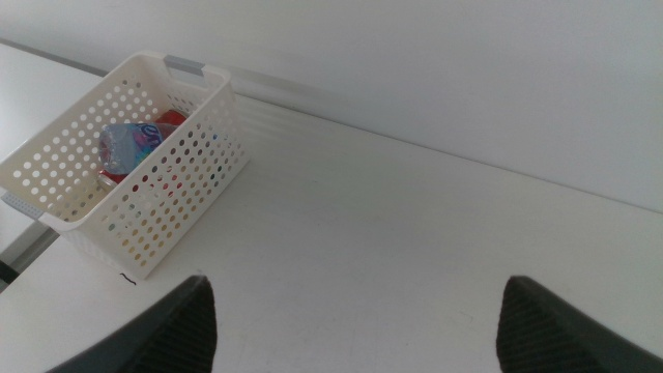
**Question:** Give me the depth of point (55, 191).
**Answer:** About 63.7 centimetres

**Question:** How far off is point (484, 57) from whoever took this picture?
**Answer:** About 50.2 centimetres

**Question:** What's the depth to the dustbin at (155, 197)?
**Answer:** About 55.0 centimetres

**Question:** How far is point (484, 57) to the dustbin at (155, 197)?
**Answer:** About 40.1 centimetres

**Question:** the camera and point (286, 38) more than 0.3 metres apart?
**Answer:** Yes

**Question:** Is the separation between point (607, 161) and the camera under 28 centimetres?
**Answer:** No

